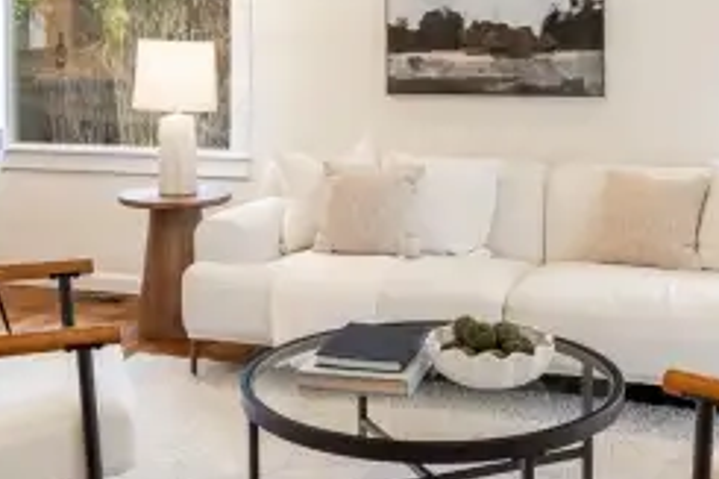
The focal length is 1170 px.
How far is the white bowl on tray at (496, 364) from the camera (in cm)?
278.5
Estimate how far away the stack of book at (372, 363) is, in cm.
278.6
